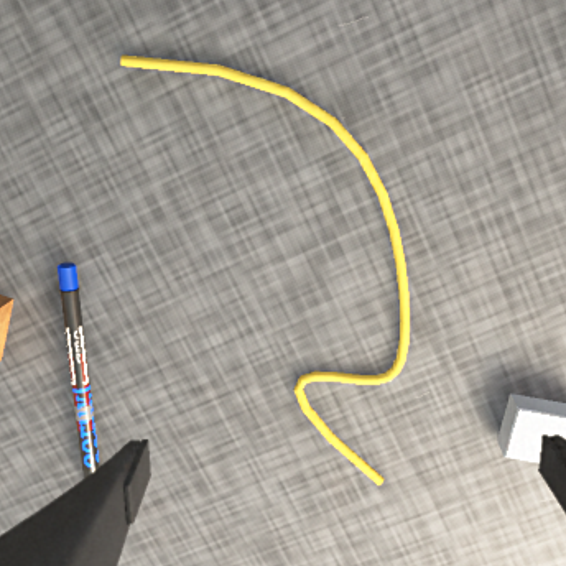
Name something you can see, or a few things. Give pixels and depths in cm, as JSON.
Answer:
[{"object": "pen", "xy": [78, 366], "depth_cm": 34.3}, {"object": "block", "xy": [537, 422], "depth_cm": 32.2}]

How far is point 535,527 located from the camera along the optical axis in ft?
1.172

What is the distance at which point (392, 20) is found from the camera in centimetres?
29.4

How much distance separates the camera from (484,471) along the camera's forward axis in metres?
0.350

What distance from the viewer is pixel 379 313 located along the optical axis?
33.1 cm

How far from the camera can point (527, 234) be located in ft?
1.033

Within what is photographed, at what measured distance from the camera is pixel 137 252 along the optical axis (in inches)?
13.09

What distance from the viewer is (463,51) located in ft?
0.968

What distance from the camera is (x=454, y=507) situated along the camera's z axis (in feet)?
1.173

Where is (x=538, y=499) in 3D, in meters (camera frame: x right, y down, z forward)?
(0.130, 0.110, 0.352)
